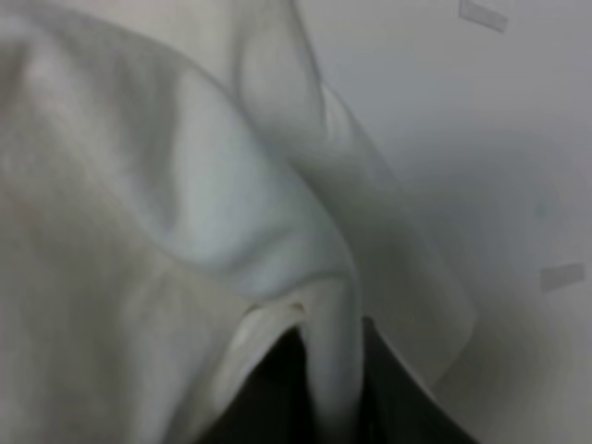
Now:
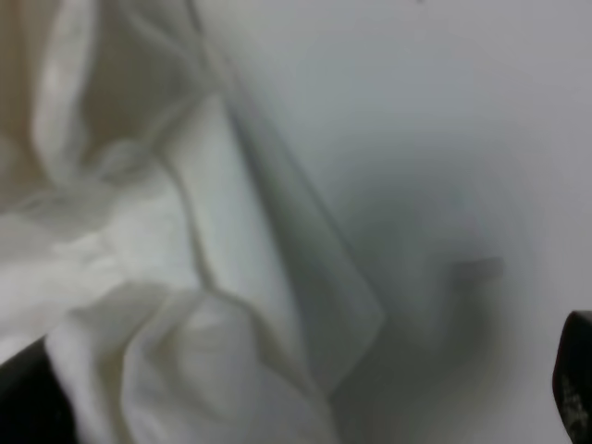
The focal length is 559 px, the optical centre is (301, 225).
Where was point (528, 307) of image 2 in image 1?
out of view
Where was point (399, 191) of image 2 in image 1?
[485, 188]
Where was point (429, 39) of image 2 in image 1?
[511, 54]
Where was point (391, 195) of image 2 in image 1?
[478, 192]
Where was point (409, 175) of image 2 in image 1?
[494, 174]
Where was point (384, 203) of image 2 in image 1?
[472, 199]
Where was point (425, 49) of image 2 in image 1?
[508, 63]
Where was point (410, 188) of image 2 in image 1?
[494, 185]
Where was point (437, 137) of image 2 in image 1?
[519, 140]
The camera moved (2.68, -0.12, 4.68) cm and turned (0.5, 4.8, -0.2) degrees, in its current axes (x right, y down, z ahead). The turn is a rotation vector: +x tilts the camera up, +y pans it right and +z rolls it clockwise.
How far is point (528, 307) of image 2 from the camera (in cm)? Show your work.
Match in image 1: out of view, so can't triangulate
Estimated depth ≈ 28.3 cm
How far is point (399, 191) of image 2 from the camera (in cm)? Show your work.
Match in image 1: (485, 188)
Lens distortion: small
With the camera's turn undone = (485, 188) rotated by (-0.5, -4.8, 0.2) degrees = (434, 194)
Shift in x = 434 − 399 = 35 px
Pixels from centre = 434 − 301 = 133 px
Depth = (focal length × move right − pixels from centre × move ahead) ÷ shift = (559 × 2.68 − 133 × 4.68) ÷ 35 = (1498.12 − 622.44) ÷ 35 = 875.68 ÷ 35 = 25.0 cm
